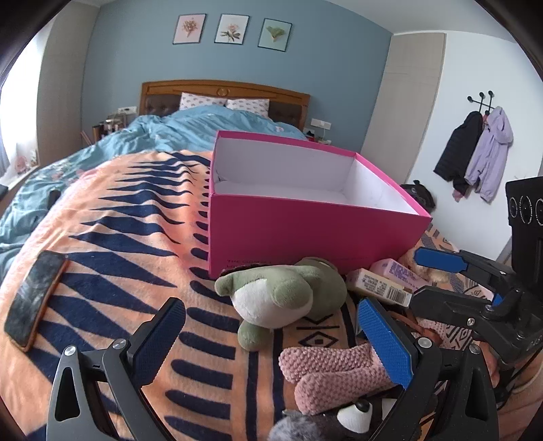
depth reading for point (381, 234) (centimeters): 23.0
depth reading for point (423, 125) (centimeters): 136.1
depth reading for point (331, 145) (centimeters): 225.2
depth reading for point (158, 161) (centimeters): 45.2
depth reading for point (232, 191) (centimeters): 37.3
depth reading for point (236, 227) (centimeters): 18.1
range point (232, 191) to point (236, 227) (centimeters): 21.1
lens-to-point (209, 74) distance (centimeters): 157.1
